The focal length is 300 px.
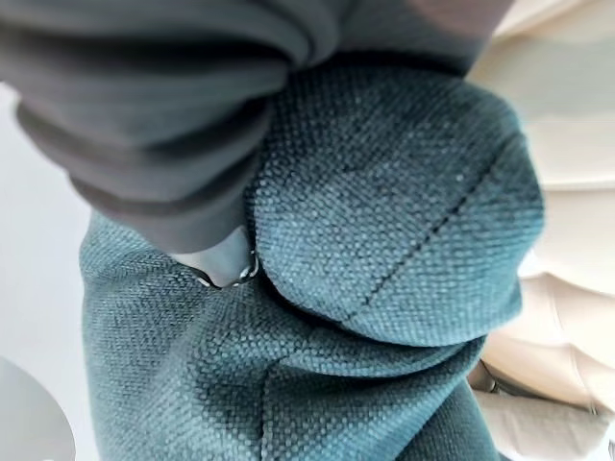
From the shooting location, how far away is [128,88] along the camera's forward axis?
46mm

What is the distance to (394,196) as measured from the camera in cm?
6.6

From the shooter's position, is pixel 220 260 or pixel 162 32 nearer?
pixel 162 32

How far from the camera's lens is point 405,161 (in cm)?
6.6

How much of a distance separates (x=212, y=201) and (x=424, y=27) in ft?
0.18

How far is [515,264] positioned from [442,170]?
0.102ft

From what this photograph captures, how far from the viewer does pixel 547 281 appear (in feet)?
1.53

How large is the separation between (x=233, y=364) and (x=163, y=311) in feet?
0.11

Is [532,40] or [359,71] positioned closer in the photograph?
[359,71]

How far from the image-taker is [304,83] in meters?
0.07

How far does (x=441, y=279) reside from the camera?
0.07m

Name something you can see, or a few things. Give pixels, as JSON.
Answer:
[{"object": "cloth", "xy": [383, 220]}, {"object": "dark cover", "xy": [163, 124]}]

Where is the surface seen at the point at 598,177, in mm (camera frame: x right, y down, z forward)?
(316, -71, 308)

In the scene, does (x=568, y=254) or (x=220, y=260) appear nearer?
(x=220, y=260)

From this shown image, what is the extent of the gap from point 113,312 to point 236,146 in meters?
0.08

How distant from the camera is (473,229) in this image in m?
0.07

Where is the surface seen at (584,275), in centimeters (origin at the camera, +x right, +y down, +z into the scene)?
(39.4, 4.0, 40.4)

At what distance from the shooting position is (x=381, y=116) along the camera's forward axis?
6.7 cm
